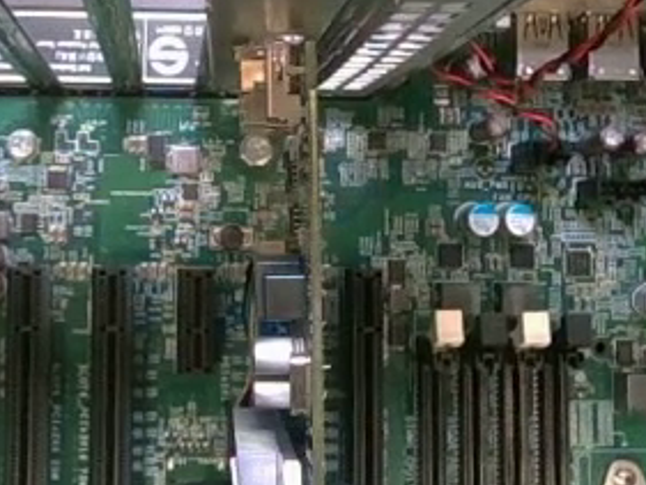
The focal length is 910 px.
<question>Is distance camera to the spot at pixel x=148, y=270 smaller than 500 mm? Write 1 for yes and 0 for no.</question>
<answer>1</answer>
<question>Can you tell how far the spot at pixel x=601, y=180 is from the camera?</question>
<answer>around 236 mm</answer>
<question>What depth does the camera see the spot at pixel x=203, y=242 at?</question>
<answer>around 226 mm</answer>
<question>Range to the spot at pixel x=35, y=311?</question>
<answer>around 216 mm</answer>
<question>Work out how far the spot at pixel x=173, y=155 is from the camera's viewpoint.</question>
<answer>around 225 mm</answer>
